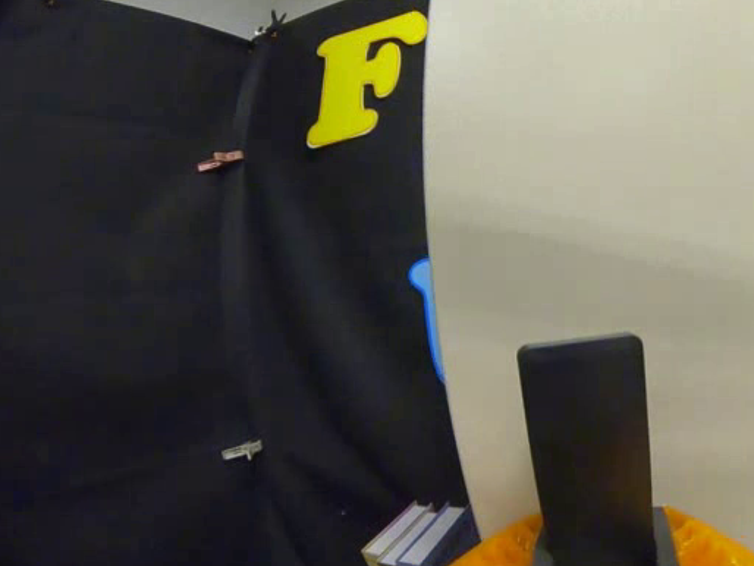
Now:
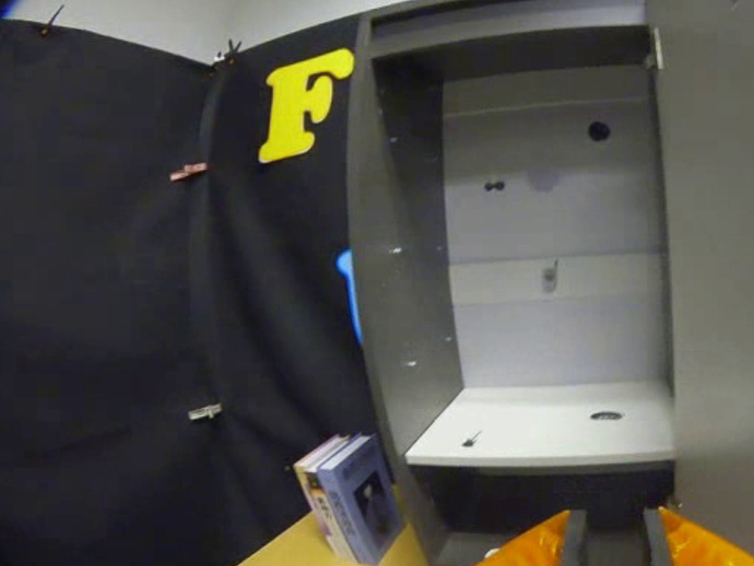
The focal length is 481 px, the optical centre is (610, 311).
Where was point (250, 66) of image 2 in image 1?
[297, 37]
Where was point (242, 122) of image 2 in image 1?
[287, 102]
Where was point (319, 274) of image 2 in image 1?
[382, 285]
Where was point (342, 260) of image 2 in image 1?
[416, 270]
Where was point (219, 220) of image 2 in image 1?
[258, 219]
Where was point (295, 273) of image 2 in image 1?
[353, 283]
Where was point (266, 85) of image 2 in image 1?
[316, 56]
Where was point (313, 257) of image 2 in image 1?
[375, 263]
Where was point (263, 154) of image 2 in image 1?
[312, 138]
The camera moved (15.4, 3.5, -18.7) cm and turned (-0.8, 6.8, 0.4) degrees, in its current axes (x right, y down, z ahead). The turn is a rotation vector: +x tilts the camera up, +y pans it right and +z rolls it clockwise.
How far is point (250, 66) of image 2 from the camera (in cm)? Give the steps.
Match in image 1: (297, 37)
Lens distortion: too large to triangulate
Depth ~ 77.1 cm
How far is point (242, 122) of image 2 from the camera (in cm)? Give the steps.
Match in image 1: (287, 102)
Lens distortion: too large to triangulate
Depth ~ 79.6 cm
